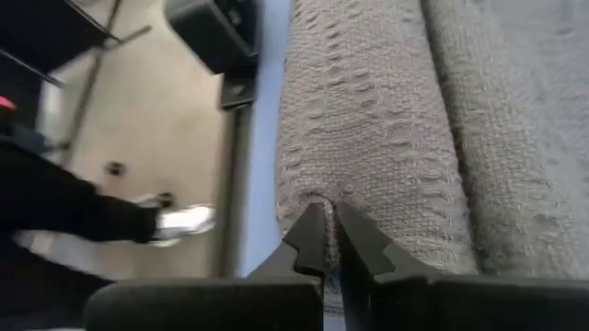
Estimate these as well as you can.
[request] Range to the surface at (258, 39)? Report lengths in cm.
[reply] 16.0cm
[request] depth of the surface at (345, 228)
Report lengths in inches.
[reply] 3.2in
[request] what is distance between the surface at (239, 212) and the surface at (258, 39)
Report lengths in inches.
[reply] 3.7in
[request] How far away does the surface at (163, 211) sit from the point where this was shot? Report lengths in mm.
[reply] 1005mm
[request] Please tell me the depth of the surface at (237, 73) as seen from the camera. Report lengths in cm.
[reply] 15.8cm
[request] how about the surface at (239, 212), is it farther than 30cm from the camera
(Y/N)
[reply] N
